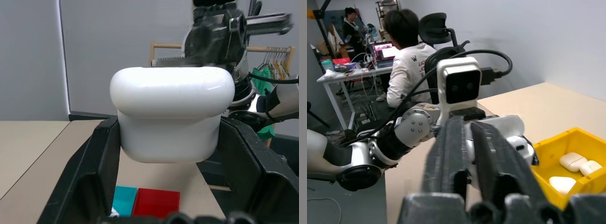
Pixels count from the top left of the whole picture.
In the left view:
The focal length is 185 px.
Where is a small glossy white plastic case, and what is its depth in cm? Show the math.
Pixel: (172, 118)
Opposite edges: (117, 115), (221, 114)
Size in pixels = √((221 − 117)² + (115 − 114)²) = 104 px
Actual size ≈ 4.6 cm
Distance = focal length × actual size ÷ size in pixels = 185 × 4.6 ÷ 104 = 8.2 cm
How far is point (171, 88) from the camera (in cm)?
7.4
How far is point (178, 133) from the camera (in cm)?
8.8
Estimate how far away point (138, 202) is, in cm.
29.9
